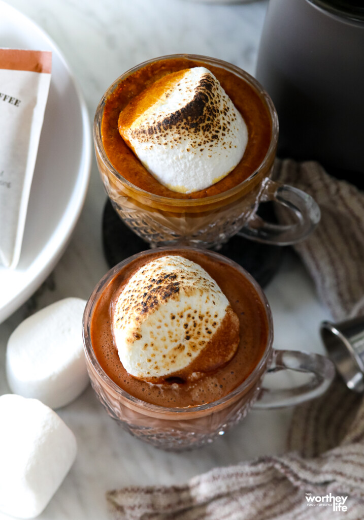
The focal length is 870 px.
- how far is the hot chocolate at 218,364 from the black coaster at 232,249 in real life
Give it in m.
- Just about 0.124 m.
- how far is the glass mug at 216,411 from the toasted marshmallow at 186,130 in real life
Give it in m.
- Just about 0.126 m.
- how far is the surface at 191,170 from the mug rim at 154,407 in real life
Give it in m.
- Just about 0.108 m.
